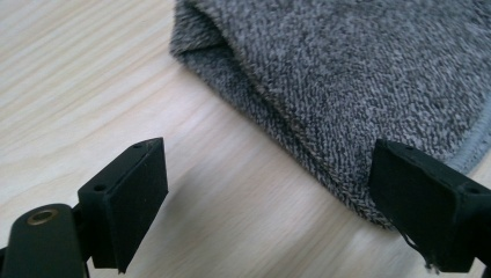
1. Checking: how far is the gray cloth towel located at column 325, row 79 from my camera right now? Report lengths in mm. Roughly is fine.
114
